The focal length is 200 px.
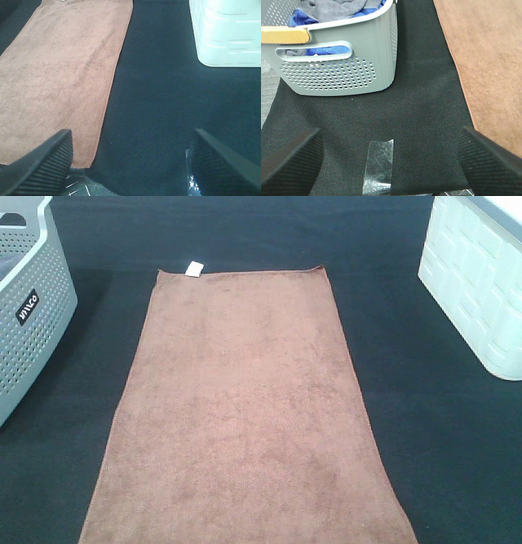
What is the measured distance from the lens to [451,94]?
41.7cm

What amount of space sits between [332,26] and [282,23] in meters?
0.256

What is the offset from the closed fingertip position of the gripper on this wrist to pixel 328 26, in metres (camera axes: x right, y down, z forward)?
(-0.085, -0.116, 0.155)

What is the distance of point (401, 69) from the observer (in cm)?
46.9

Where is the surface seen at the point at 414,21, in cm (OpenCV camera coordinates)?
(6.5, -18.8, 56.6)

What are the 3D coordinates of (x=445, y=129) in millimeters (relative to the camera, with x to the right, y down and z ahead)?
(102, 76, 373)

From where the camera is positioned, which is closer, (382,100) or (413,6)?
(382,100)

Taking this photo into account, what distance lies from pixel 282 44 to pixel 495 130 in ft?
1.248

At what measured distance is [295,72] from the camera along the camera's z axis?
1.213ft

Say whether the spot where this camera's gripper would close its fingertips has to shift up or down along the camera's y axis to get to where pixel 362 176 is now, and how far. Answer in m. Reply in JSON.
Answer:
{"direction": "down", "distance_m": 0.115}

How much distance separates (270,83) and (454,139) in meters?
0.428

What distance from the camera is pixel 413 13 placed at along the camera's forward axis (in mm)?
588

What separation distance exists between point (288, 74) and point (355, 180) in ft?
0.735

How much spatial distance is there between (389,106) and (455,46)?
0.229 meters

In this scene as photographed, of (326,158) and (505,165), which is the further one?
(326,158)

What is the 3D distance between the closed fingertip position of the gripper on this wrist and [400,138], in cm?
25.9

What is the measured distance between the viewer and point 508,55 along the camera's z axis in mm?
462

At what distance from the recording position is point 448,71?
452 millimetres

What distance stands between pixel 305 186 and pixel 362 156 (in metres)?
0.273

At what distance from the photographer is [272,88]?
47.4 centimetres

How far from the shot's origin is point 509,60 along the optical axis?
451 mm

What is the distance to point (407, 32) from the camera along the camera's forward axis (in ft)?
1.774

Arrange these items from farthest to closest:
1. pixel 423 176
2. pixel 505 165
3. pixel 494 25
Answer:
pixel 494 25 > pixel 423 176 > pixel 505 165

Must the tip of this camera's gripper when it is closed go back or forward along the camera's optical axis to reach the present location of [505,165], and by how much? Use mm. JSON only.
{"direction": "back", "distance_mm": 43}

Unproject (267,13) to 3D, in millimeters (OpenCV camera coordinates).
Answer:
(-248, -151, 408)

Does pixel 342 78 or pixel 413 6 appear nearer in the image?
pixel 342 78

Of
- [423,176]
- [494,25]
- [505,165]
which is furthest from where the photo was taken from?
[494,25]
